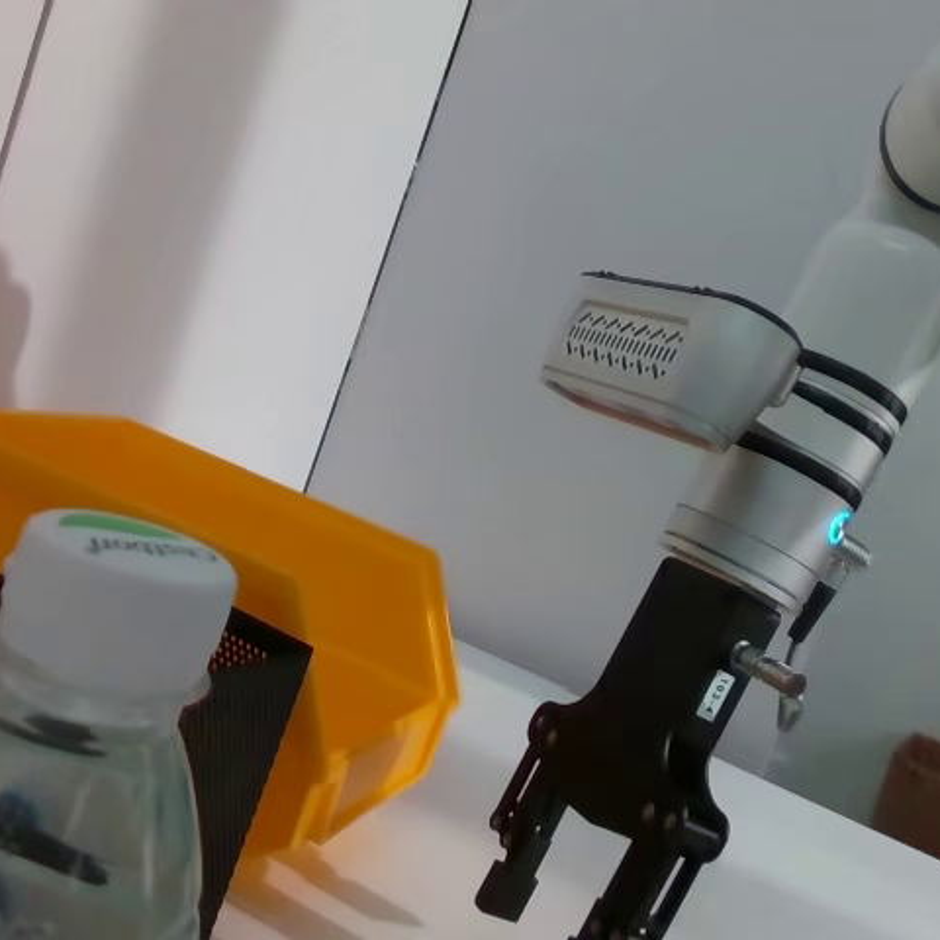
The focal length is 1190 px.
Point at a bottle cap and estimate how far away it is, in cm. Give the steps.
Location: (116, 602)
Opposite edges: (4, 567), (220, 639)
Size in pixels = sqrt((220 - 4)^2 + (639 - 567)^2) = 228 px
Physical size: about 3.2 cm
Depth = focal length * physical size / size in pixels = 1190 * 3.2 / 228 = 16.7 cm
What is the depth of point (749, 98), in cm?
85.2
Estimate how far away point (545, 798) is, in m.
0.442
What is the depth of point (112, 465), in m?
0.569
